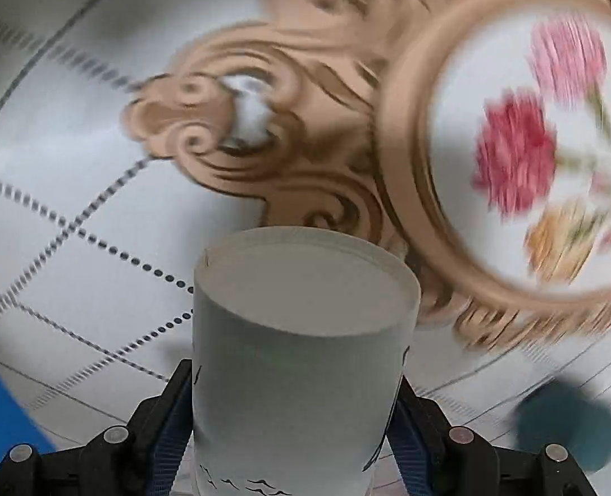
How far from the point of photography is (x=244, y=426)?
70 mm

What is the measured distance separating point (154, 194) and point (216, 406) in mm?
98

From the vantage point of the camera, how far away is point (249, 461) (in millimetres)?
72

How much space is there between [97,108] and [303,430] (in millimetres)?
136

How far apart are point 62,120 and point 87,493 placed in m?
0.139

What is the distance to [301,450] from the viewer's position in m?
0.070

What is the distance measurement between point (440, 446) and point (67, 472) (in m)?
0.086

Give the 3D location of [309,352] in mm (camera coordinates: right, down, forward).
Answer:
(1, 20, 64)

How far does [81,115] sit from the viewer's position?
11.4 cm

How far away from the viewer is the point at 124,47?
100 mm

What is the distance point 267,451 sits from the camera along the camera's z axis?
0.231 ft

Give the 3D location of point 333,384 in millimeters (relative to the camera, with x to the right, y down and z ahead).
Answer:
(6, 28, 66)

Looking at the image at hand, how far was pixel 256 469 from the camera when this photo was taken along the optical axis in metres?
0.072

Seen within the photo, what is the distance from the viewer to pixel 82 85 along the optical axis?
0.106 m

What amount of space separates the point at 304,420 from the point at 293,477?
2.0cm

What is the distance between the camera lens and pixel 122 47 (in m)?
0.100

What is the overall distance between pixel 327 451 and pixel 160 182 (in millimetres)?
118

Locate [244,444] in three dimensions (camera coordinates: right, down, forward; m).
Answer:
(-0.014, 0.046, 0.071)
